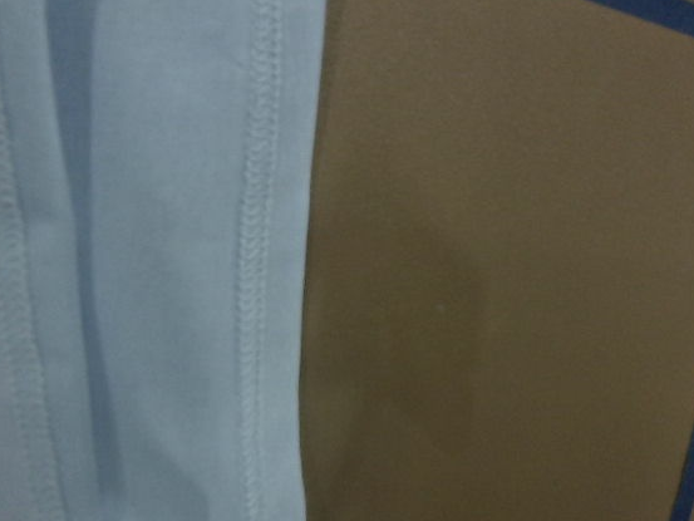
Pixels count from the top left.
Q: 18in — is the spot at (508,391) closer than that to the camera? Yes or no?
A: yes
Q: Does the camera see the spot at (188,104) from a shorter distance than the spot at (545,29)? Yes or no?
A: yes
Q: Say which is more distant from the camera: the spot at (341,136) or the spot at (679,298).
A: the spot at (679,298)
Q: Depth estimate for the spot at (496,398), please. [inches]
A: approximately 7.6in
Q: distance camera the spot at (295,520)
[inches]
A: approximately 7.0in
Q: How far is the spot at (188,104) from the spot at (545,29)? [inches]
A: approximately 4.2in
